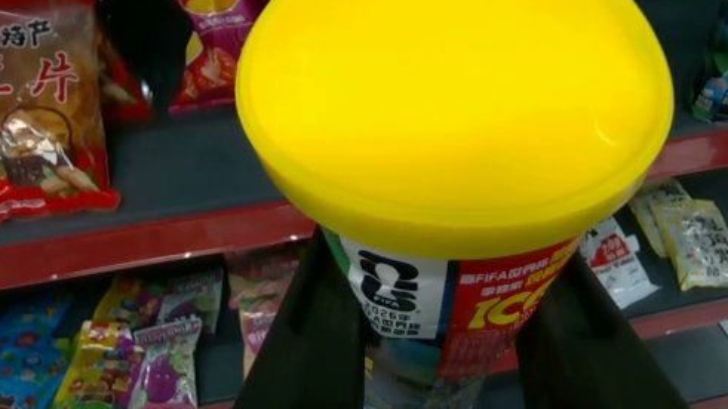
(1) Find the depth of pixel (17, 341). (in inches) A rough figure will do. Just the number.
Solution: 33
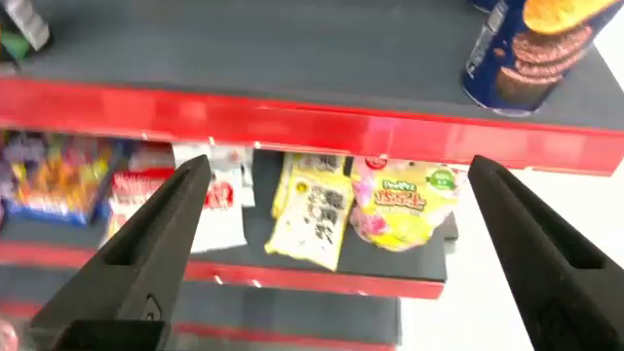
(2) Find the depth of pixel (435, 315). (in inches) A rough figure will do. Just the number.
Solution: 43
